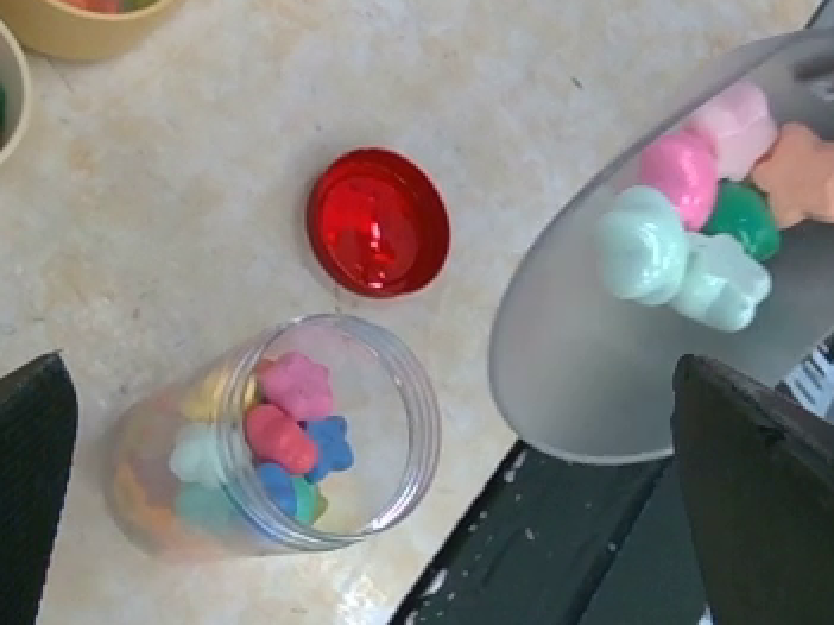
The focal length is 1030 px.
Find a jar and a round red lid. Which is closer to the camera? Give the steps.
Jar: pixel (205, 497), depth: about 29.5 cm
Round red lid: pixel (374, 203), depth: about 44.2 cm
Comparison: 29.5 < 44.2
Answer: jar
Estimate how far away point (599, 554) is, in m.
0.45
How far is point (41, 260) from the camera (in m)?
0.37
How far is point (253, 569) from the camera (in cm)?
37.3
